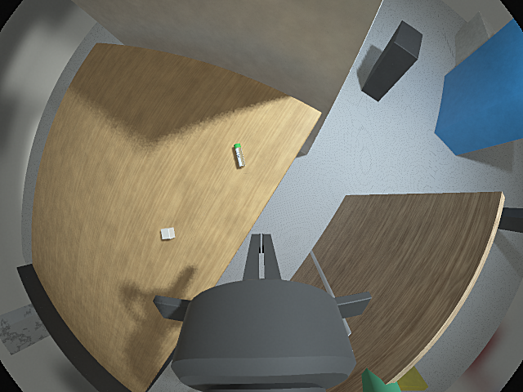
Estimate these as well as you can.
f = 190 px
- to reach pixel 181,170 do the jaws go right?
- No.
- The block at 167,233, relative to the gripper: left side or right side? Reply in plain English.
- The lateral correction needed for the block at 167,233 is to the left.
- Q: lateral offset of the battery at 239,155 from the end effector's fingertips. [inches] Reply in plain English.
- The left/right displacement of the battery at 239,155 relative to the tool tip is 1.6 inches left.
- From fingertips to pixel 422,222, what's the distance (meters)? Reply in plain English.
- From the fingertips, the distance to pixel 422,222 comes to 0.430 meters.
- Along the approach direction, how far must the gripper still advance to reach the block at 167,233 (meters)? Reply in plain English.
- Counting only the direction the gripper points, the block at 167,233 is ahead of the jaw tips by 0.192 meters.
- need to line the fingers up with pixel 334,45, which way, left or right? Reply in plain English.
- The side of the gripper that pixel 334,45 is on is the right.
